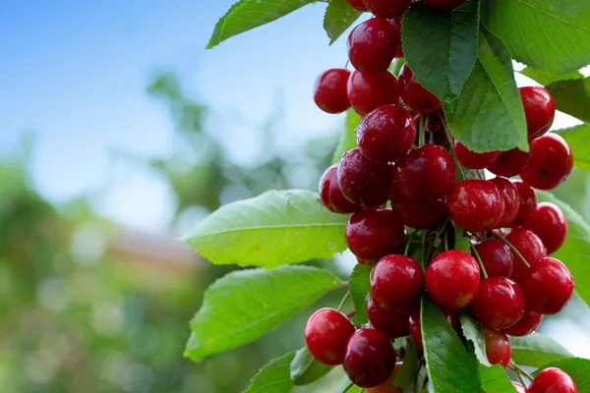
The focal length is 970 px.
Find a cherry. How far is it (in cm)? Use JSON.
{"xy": [424, 173], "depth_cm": 31.1}
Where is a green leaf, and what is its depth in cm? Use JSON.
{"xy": [270, 231], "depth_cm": 40.4}
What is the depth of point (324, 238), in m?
0.397
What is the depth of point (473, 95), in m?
0.303
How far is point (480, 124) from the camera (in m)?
0.299
